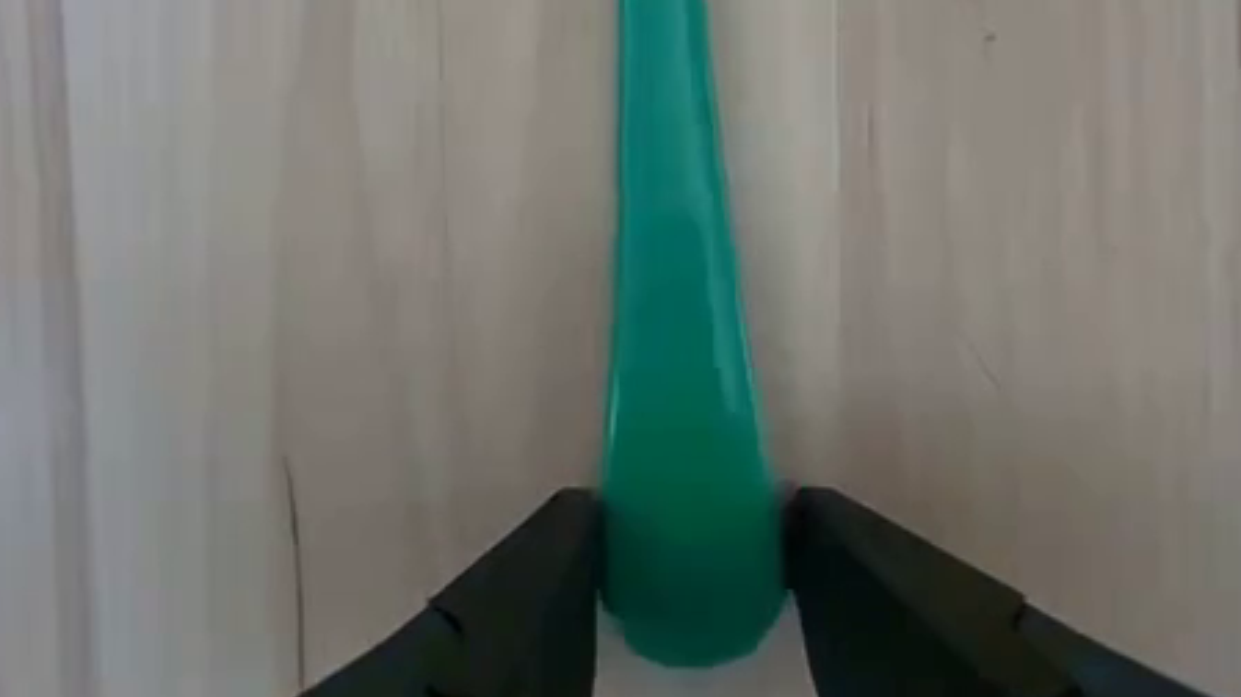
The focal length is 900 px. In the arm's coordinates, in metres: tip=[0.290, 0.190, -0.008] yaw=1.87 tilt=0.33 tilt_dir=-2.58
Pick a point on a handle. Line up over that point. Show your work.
Handle: pixel (689, 518)
Spot straight below the gripper: (710, 528)
Gap right in the image ≈ -0.002 m
Gap up in the image ≈ 0.003 m
Image right, in the arm's axes = (cos(yaw), sin(yaw)) = (cos(1.87), sin(1.87)) = (-0.295, 0.956)
Image up, in the arm's axes = (-sin(yaw), cos(yaw)) = (-0.956, -0.295)
Move = gap right · image right + gap up · image up = -0.002 · (-0.295, 0.956) + 0.003 · (-0.956, -0.295) = (-0.002, -0.003) m
Goal = tip + move = (0.290, 0.190) + (-0.002, -0.003) = (0.288, 0.187) m
Length of the move = √((-0.002)² + (-0.003)²) = 0.004 m
Already lined up (within 0.02 m)? 0.004 < 0.02, so yes
